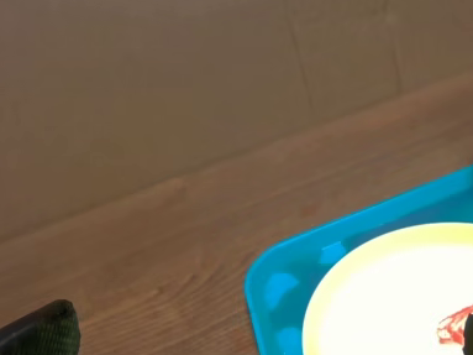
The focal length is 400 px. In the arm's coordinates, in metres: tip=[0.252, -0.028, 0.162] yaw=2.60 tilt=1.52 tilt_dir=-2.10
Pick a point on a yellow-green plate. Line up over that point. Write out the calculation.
Yellow-green plate: at (395, 309)
Going straight down, the gripper lands: below the picture
Gap right in the picture ≈ 0.044 m
Gap up in the picture ≈ 0.140 m
Picture right, in the arm's axes = (cos(yaw), sin(yaw)) = (cos(2.60), sin(2.60)) = (-0.857, 0.516)
Picture up, in the arm's axes = (-sin(yaw), cos(yaw)) = (-0.516, -0.857)
Move = gap right × picture right + gap up × picture up = 0.044 × (-0.857, 0.516) + 0.140 × (-0.516, -0.857) = (-0.110, -0.097) m
Goal = tip + move = (0.252, -0.028) + (-0.110, -0.097) = (0.142, -0.125) m
Length of the move = √((-0.110)² + (-0.097)²) = 0.147 m
Lined up before moving (within 0.02 m)? 0.147 ≥ 0.02, so no
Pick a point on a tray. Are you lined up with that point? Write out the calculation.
Tray: at (284, 283)
Going straight down, the gripper lands: below the picture
Gap right in the picture ≈ -0.038 m
Gap up in the picture ≈ 0.194 m
Picture right, in the arm's axes = (cos(yaw), sin(yaw)) = (cos(2.60), sin(2.60)) = (-0.857, 0.516)
Picture up, in the arm's axes = (-sin(yaw), cos(yaw)) = (-0.516, -0.857)
Move = gap right × picture right + gap up × picture up = -0.038 × (-0.857, 0.516) + 0.194 × (-0.516, -0.857) = (-0.068, -0.186) m
Goal = tip + move = (0.252, -0.028) + (-0.068, -0.186) = (0.184, -0.214) m
Length of the move = √((-0.068)² + (-0.186)²) = 0.198 m
Lined up (within 0.02 m)? 0.198 ≥ 0.02, so no
